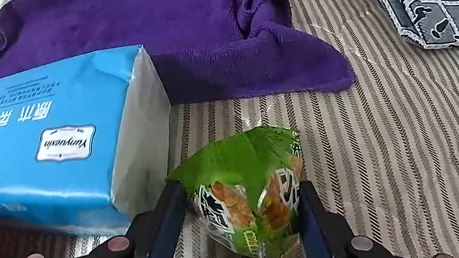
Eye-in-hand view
A puck slides from the blue tissue pack horizontally toward the right border of the image. Will it go over the image's central vertical line?
yes

From the camera's view, which way should the green snack packet at pixel 242,181 be slid if it is meant to get closer to the blue tissue pack sideways: right or left?
left

